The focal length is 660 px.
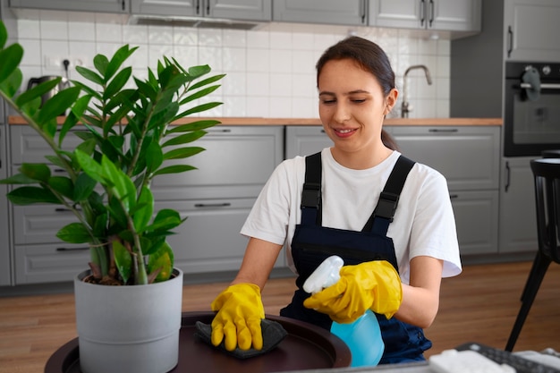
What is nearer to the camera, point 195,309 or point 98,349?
point 98,349

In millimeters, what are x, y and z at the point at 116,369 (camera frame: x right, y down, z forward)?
(-200, 225, 804)

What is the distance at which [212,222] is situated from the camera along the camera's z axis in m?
3.60

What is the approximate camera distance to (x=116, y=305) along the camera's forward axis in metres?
0.78

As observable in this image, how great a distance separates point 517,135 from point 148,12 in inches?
94.4

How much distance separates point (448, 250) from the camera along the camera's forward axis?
4.21 ft

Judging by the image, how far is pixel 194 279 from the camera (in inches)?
144

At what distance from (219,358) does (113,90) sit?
1.36 ft

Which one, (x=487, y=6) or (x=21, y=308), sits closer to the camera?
(x=21, y=308)

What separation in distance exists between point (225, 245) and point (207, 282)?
241 millimetres

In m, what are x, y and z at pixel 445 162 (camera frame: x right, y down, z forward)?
(1.01, -0.15, 3.97)

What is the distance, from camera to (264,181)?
12.1 ft

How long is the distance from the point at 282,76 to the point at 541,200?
7.50 ft

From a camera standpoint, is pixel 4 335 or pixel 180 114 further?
pixel 4 335

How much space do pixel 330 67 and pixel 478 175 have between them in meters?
2.91

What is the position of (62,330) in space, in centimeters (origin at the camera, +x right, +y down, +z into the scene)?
(-94, 62, 281)

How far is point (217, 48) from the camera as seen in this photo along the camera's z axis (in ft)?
13.7

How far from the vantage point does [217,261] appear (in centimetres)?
362

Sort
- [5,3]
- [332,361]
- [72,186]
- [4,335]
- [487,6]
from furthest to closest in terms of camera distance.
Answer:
[487,6]
[5,3]
[4,335]
[332,361]
[72,186]

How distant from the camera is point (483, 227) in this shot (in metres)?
4.10

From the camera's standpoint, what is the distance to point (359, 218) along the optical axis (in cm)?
141

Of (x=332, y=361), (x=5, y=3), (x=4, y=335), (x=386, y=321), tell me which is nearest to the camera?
(x=332, y=361)

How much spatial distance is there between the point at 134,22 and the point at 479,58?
2245 mm
